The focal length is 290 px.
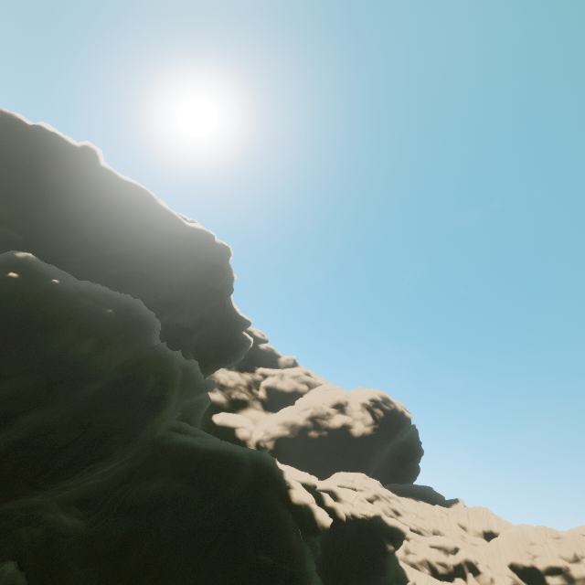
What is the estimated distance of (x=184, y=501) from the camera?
17.0m

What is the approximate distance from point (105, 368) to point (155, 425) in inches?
191

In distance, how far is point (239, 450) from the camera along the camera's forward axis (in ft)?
66.5

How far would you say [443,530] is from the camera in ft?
167

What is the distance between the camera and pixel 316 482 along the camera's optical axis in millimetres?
27734

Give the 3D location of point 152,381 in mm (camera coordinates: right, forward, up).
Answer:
(-8410, 17531, -5342)

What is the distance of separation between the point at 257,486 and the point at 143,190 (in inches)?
1355

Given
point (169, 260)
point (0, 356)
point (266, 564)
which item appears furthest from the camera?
point (169, 260)

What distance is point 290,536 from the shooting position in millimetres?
18312

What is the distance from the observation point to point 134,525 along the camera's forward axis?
594 inches

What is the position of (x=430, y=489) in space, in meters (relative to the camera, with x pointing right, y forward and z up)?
(31.81, 67.19, -45.25)

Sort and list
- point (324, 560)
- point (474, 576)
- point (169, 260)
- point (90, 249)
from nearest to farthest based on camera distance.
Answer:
point (324, 560)
point (90, 249)
point (169, 260)
point (474, 576)

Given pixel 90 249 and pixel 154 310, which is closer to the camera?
pixel 90 249

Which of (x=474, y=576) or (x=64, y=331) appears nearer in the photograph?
(x=64, y=331)

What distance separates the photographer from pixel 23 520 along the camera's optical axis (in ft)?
43.6

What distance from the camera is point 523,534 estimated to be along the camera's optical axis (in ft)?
144

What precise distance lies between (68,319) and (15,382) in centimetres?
389

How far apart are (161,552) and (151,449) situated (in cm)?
565

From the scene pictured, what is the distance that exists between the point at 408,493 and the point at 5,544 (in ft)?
242

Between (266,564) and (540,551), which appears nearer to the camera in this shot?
(266,564)

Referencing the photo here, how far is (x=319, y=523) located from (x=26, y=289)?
2369cm

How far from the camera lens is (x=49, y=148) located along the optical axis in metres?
32.9

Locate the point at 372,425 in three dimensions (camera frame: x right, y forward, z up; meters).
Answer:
(20.51, 75.00, -34.10)
